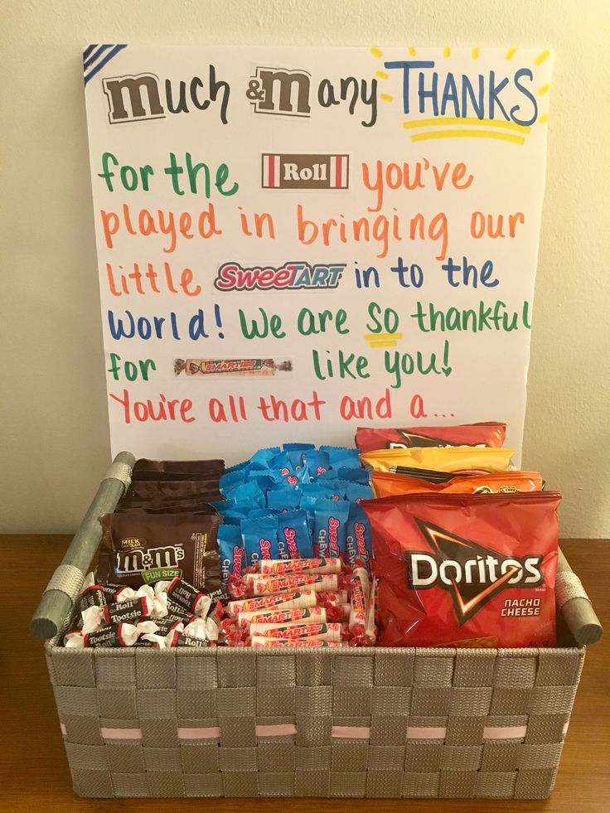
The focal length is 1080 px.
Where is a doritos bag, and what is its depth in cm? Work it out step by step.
Pixel: (465, 568)
Opposite edges: (374, 566), (554, 571)
Size in pixels = sqrt((554 - 374)^2 + (571 - 566)^2) = 180 px
Actual size ≈ 12.8 cm
Distance from the camera = focal length * actual size / size in pixels = 1080 * 12.8 / 180 = 76.8 cm
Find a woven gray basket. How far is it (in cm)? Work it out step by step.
Pixel: (309, 709)
Opposite edges: (56, 689), (566, 726)
Size in pixels = sqrt((566 - 56)^2 + (726 - 689)^2) = 511 px
Actual size ≈ 35.6 cm
Distance from the camera = focal length * actual size / size in pixels = 1080 * 35.6 / 511 = 75.2 cm
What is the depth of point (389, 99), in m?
0.904
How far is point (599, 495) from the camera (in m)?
1.070
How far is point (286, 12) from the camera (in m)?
0.886
